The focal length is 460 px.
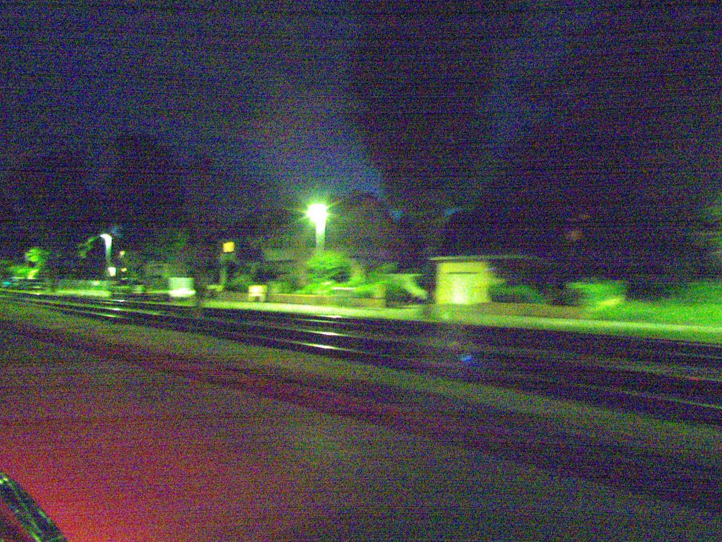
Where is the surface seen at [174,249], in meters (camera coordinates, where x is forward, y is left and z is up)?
(32.07, 12.79, 1.43)

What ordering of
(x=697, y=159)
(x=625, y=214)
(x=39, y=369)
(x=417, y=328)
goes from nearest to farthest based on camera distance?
(x=39, y=369) < (x=417, y=328) < (x=697, y=159) < (x=625, y=214)

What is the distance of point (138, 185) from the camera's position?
102 ft

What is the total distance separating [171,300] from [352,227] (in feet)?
58.4

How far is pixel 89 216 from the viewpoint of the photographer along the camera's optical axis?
1832 inches

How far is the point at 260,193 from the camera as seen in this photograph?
64.7 ft

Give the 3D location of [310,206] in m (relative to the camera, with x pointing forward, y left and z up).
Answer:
(48.89, 5.30, 6.63)

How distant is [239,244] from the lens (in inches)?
2035

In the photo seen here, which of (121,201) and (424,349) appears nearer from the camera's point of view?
(424,349)

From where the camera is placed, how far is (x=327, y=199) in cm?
4895

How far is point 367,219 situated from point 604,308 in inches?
1079

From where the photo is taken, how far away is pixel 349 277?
34.4 metres

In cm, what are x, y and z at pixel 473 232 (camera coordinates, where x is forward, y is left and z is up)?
(5091, -1268, 424)

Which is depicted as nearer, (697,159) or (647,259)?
(697,159)

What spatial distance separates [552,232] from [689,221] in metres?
13.7

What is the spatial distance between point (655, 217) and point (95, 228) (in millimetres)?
48409

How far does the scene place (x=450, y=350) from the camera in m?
10.5

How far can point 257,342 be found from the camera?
36.2 ft

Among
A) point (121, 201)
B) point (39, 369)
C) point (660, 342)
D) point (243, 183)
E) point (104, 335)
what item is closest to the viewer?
point (39, 369)

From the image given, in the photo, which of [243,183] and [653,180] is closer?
[243,183]

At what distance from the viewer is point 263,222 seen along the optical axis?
166ft

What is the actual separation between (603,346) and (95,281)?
7077cm

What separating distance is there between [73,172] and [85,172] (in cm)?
104
